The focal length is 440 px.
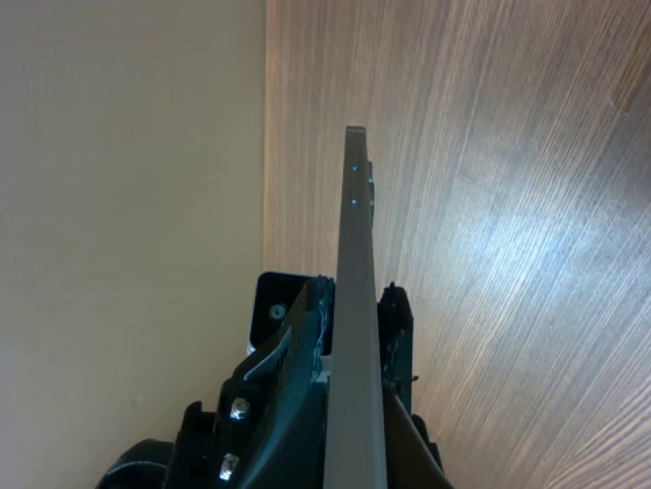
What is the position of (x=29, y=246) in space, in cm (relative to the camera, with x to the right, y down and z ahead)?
(-29.2, 0.2, 45.0)

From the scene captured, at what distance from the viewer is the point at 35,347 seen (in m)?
0.512

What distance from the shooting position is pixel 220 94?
1.707 feet

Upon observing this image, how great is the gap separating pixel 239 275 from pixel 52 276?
281mm

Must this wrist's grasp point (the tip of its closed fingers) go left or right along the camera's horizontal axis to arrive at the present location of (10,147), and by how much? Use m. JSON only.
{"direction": "left", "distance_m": 0.278}

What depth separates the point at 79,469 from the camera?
0.672m

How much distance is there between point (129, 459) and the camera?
0.751 ft

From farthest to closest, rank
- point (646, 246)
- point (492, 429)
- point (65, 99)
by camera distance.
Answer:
point (492, 429)
point (65, 99)
point (646, 246)

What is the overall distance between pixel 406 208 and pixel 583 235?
0.591 ft

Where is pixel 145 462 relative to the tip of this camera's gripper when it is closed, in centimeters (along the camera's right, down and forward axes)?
(-9.5, 7.5, 13.1)

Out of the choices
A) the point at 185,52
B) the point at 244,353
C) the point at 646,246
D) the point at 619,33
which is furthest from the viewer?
the point at 244,353

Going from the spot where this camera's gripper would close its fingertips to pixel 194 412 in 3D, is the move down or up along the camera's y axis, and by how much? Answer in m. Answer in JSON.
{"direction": "down", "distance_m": 0.035}

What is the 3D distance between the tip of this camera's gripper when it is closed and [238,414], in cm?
7.3

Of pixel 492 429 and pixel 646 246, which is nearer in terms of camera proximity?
pixel 646 246

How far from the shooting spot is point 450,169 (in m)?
0.414

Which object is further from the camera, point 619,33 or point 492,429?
point 492,429

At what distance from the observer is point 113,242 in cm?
52.0

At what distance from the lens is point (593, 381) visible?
389 millimetres

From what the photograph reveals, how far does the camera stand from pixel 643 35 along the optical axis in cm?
26.9

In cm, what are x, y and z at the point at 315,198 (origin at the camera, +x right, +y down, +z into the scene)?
(-1.2, -6.0, 58.1)

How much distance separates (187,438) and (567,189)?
0.322 meters

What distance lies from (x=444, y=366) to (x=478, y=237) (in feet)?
0.615

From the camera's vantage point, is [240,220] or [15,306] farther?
[240,220]

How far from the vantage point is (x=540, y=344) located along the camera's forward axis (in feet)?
1.365

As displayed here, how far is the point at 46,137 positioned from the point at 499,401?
0.530m

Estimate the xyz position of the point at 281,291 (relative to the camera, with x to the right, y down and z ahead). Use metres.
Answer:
(-0.021, 0.023, 0.222)

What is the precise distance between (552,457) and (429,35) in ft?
1.467
